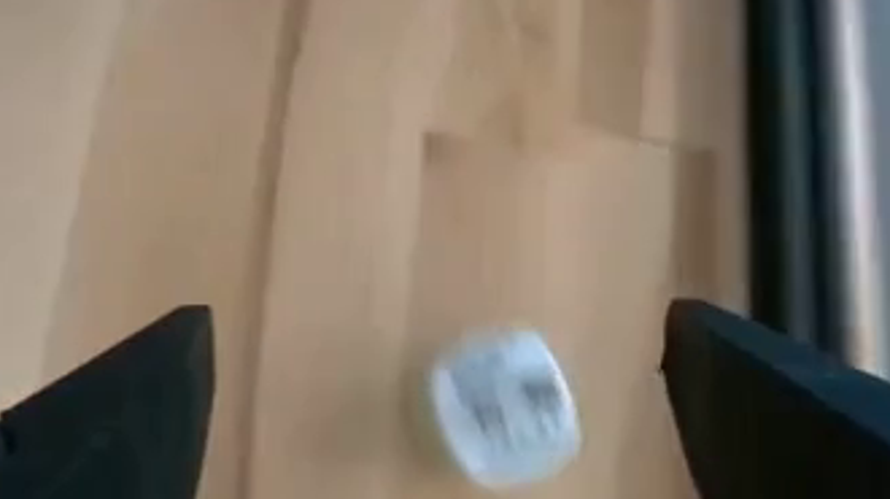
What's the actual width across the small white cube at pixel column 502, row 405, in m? 0.032 meters
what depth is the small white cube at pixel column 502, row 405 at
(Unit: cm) 19.4 centimeters
